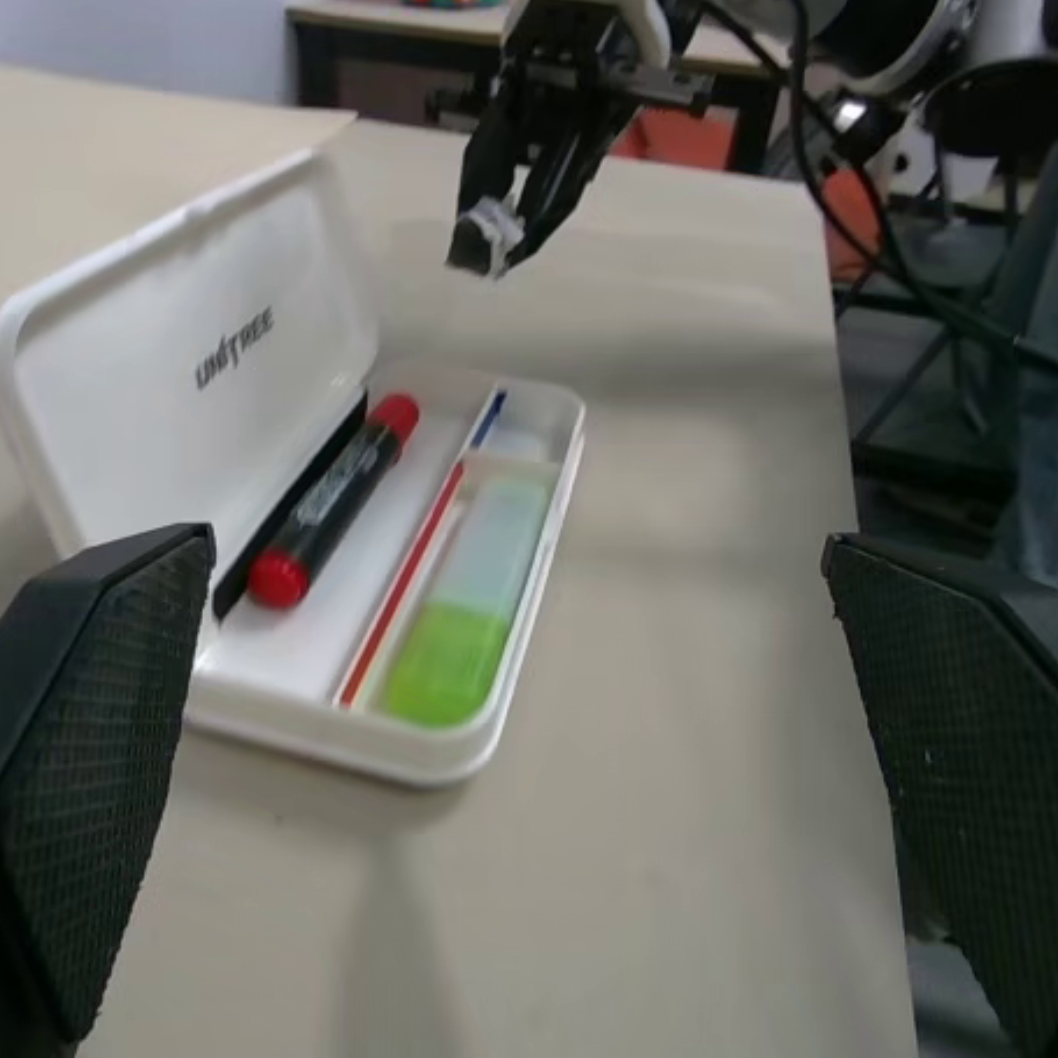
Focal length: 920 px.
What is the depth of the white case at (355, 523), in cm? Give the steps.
Actual span ≈ 14.9 cm
Opposite edges: (135, 233), (505, 720)
Apparent span = sqrt((505 - 135)^2 + (720 - 233)^2) = 612 px
Distance = focal length * actual span / apparent span = 920 * 14.9 / 612 = 22.4 cm
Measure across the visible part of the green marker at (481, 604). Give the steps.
Actual span ≈ 2.6 cm
Opposite edges: (433, 587), (512, 616)
Apparent span = sqrt((512 - 433)^2 + (616 - 587)^2) = 84 px
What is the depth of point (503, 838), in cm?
21.3
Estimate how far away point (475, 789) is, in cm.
22.5
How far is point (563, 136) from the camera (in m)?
0.345
